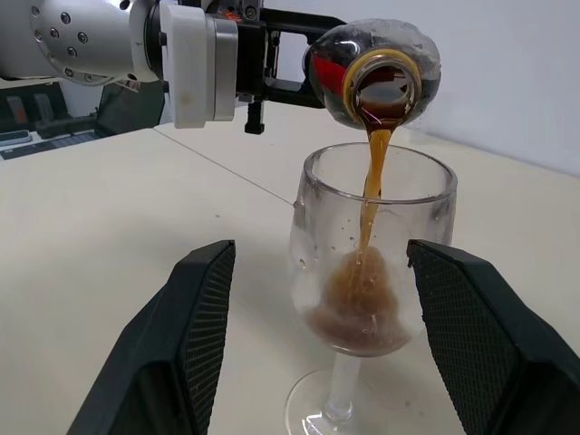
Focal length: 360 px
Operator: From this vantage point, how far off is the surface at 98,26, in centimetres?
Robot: 18.9 cm.
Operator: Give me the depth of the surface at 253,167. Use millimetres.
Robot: 513 mm.
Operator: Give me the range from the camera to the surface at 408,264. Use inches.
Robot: 5.3 in.
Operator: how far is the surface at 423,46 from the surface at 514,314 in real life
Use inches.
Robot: 4.2 in.
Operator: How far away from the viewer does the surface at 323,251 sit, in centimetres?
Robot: 14.6 cm.
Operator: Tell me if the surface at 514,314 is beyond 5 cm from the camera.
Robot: Yep.
